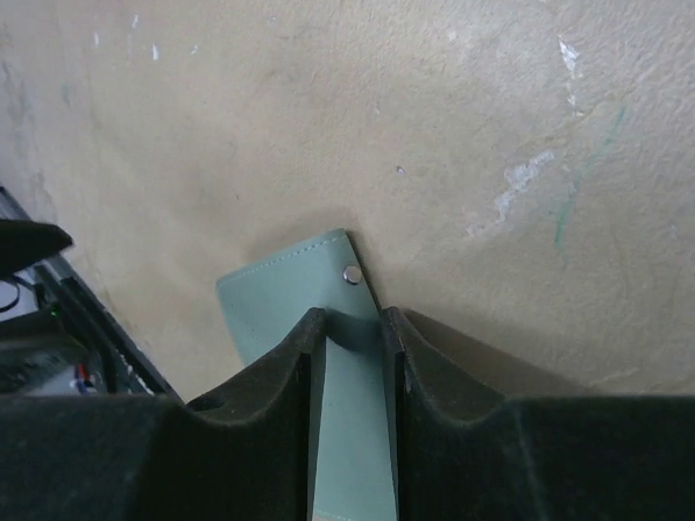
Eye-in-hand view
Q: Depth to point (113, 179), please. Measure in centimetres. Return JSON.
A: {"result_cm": 30.2}
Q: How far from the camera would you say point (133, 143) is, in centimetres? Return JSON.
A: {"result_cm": 26.3}
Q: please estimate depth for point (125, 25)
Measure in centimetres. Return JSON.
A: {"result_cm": 23.0}
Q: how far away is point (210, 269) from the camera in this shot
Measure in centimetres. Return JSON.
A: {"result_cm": 23.7}
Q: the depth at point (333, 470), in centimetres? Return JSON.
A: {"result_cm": 17.0}
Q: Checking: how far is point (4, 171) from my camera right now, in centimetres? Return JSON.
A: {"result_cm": 56.0}
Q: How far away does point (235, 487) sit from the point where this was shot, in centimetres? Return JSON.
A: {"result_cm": 5.3}
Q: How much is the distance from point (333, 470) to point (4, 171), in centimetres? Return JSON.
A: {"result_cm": 59.9}
